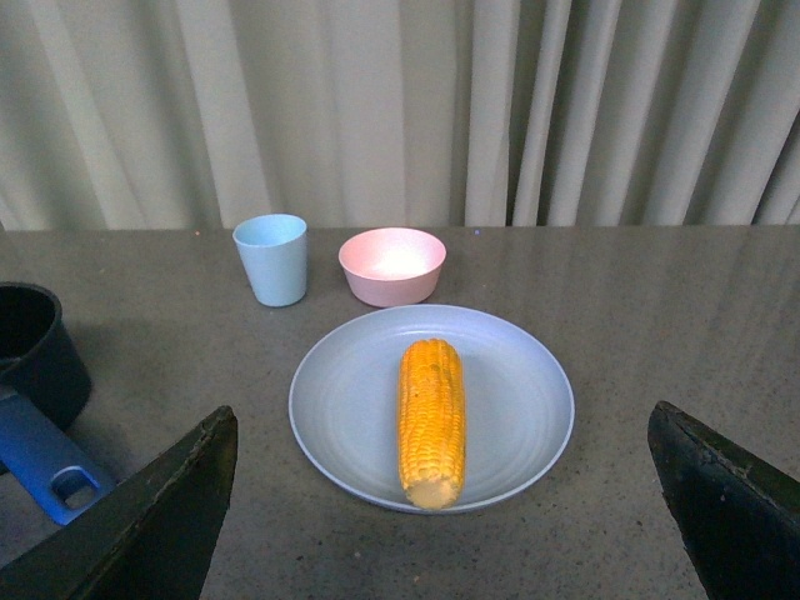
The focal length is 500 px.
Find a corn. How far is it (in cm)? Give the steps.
Pixel: (431, 400)
Endpoints: (398, 424), (465, 424)
Span in pixels = 465 - 398 = 67 px
True span ≈ 4.6 cm
Depth = focal length × true span / span in pixels = 500 × 4.6 / 67 = 34.3 cm
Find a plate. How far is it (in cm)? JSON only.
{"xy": [343, 394], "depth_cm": 42.6}
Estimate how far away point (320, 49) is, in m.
0.595
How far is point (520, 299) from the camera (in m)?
0.561
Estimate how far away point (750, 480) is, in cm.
7.4
